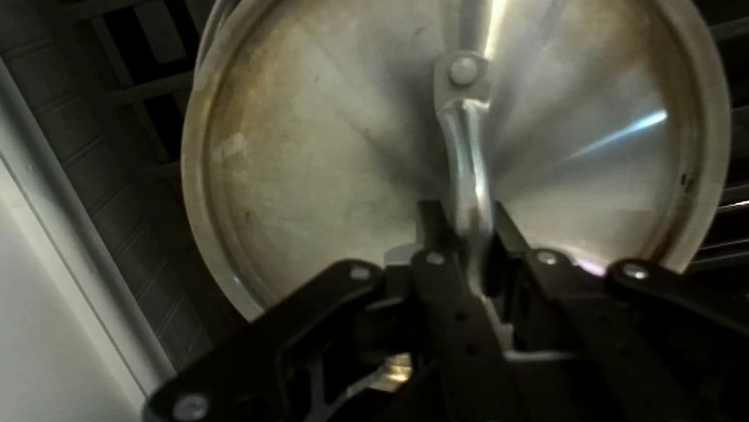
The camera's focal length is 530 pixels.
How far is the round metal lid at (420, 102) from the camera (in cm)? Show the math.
Physical span ≈ 17.8 cm
Opposite edges: (184, 128), (721, 69)
Span in pixels = √((721 − 184)² + (128 − 69)²) = 540 px
Distance from the camera = focal length × physical span / span in pixels = 530 × 17.8 / 540 = 17.5 cm
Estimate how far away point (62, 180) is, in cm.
40.7
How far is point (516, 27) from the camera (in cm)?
16.8
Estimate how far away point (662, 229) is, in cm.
19.1
